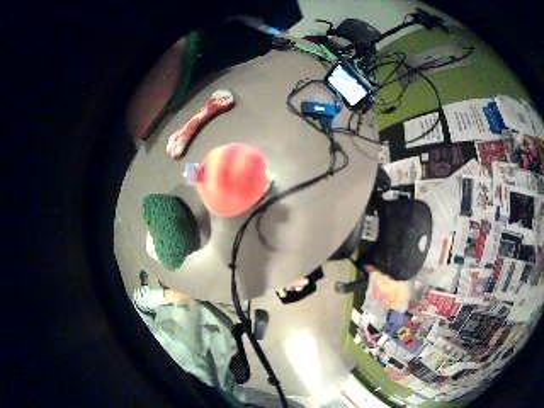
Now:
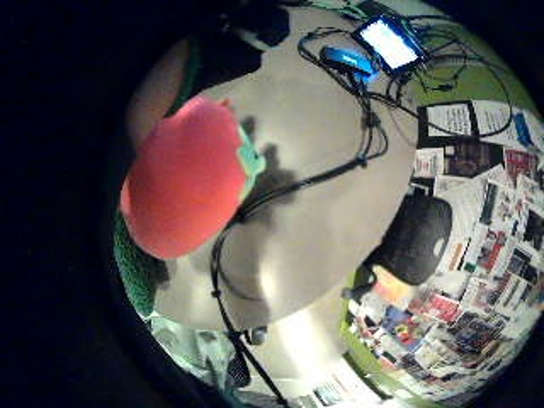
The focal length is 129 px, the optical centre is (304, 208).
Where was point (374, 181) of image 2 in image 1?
[340, 185]
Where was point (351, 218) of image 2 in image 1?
[325, 209]
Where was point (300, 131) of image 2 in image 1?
[290, 159]
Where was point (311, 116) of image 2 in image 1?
[296, 150]
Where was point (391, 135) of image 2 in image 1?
[352, 154]
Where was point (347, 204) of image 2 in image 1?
[321, 200]
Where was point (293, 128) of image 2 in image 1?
[286, 157]
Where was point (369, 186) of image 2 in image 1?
[336, 188]
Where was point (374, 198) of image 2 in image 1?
[341, 196]
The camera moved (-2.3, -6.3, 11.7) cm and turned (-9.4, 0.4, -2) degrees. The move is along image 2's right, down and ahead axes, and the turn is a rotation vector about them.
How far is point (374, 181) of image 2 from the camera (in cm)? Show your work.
Same point in image 1: (340, 185)
Lens distortion: too large to triangulate
Estimated depth ≈ 19.3 cm
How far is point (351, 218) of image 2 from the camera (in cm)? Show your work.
Same point in image 1: (325, 209)
Lens distortion: small
With the camera's turn undone = (325, 209) rotated by (9.4, -0.4, 2) degrees = (325, 188)
Shift in y = 188 - 218 = -30 px
Pixels from centre = 188 - 208 = -20 px
Depth = (focal length * move down - pixels from centre * move ahead) / shift = (129 * (-6.3) - (-20) * 11.7) / (-30) = (-812.7 - (-234)) / (-30) = -578.7 / (-30) = 19.3 cm
